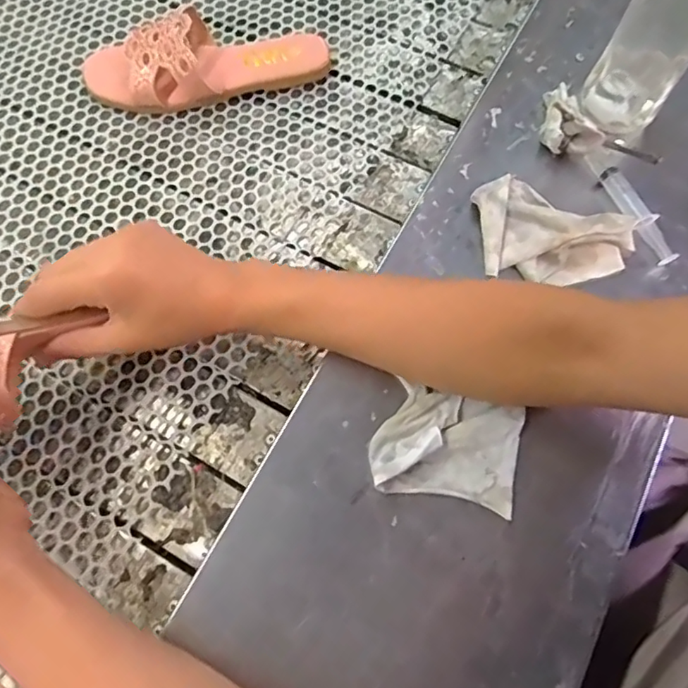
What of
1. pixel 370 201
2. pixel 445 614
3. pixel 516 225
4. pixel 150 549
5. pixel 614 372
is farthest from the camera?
pixel 370 201

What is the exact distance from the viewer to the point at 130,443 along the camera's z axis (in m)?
0.42

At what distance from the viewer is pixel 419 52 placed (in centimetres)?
54.9

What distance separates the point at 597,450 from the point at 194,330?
12.02 inches

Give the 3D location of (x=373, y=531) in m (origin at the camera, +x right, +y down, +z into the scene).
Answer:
(0.020, 0.127, 0.375)

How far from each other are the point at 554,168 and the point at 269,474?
0.36 m

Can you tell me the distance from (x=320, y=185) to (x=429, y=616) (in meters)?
0.36

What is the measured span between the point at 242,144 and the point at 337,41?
0.16 meters

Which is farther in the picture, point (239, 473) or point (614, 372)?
point (239, 473)

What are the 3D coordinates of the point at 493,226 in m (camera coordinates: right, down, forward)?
(0.122, -0.096, 0.435)

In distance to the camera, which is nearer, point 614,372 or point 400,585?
point 614,372

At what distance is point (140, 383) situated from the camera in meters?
0.43

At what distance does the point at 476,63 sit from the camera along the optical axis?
0.55 metres

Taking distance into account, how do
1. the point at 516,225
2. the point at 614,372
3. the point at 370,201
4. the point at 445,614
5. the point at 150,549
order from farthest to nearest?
the point at 370,201
the point at 516,225
the point at 150,549
the point at 445,614
the point at 614,372

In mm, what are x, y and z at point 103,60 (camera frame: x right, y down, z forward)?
(-237, -279, 510)

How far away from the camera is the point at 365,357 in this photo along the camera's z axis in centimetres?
38.0

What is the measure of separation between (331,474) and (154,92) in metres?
0.39

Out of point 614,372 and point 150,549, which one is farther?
point 150,549

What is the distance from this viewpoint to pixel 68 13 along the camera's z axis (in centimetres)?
56.4

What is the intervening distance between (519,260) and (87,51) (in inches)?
19.33

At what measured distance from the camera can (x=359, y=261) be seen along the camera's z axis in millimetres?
471

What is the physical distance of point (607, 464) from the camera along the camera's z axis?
39.5 centimetres

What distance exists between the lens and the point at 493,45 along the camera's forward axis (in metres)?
0.55
